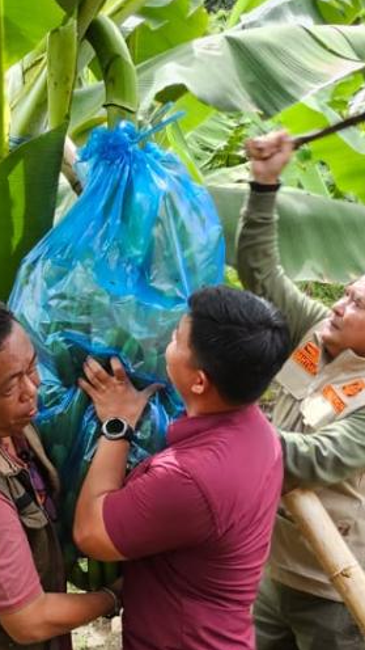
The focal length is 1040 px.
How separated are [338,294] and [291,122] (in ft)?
12.7

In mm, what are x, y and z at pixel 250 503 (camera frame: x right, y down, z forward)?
(117, 306, 1768)

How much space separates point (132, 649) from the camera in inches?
72.4

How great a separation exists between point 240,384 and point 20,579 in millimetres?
471

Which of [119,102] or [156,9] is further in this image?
[156,9]

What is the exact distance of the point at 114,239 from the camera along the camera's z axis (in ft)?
5.27

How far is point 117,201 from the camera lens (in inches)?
63.7

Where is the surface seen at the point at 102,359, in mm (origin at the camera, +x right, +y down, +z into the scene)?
(-128, 56, 1671)

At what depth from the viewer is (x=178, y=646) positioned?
1.80m

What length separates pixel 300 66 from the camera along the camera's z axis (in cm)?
263

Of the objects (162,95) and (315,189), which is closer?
(162,95)

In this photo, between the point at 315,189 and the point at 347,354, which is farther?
the point at 315,189

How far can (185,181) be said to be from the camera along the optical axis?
5.58 feet

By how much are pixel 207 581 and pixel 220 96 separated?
114 cm

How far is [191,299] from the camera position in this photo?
65.0 inches

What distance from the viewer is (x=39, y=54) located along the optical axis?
244 centimetres

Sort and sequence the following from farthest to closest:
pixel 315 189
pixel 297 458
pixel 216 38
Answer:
pixel 315 189 > pixel 216 38 > pixel 297 458

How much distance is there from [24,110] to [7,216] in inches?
12.9

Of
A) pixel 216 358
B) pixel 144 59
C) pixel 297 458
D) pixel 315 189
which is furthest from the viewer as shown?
pixel 315 189

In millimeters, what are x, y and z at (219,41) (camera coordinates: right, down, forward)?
(85, -672, 2639)

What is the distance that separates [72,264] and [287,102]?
1.06 m

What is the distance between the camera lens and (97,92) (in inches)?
93.6

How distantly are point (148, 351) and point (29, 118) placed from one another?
2.02ft
